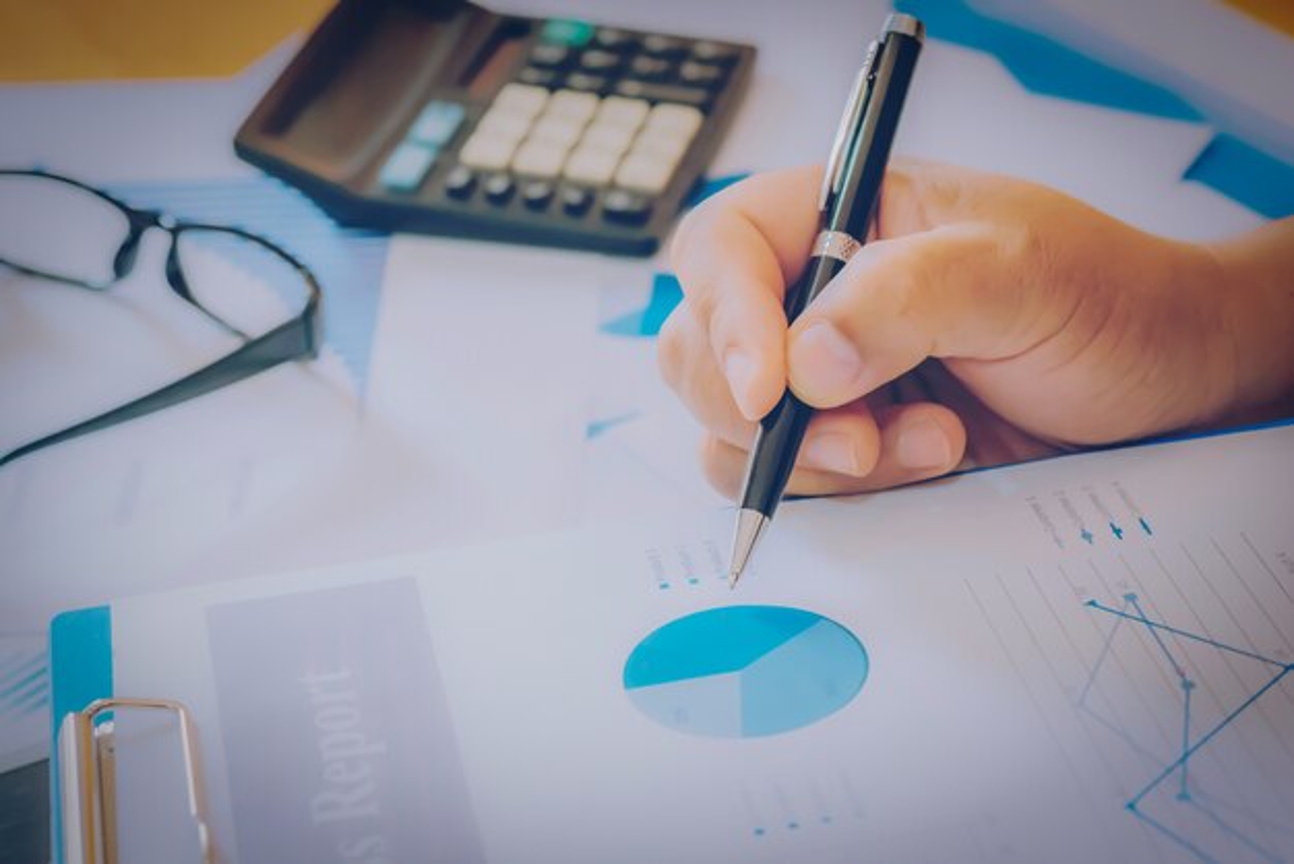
What size is the pen clip at pixel (x=848, y=127) along its longest edge? Reply in plain English.
Roughly 4.0 centimetres.

distance camera the black ballpoint pen at pixel (x=832, y=255)
Reply in plain English.
It's roughly 44.2 centimetres from the lens.

What is the longest measurement of the black ballpoint pen at pixel (x=832, y=255)? Reply in plain English.
I'd put the black ballpoint pen at pixel (x=832, y=255) at 13.1 centimetres.

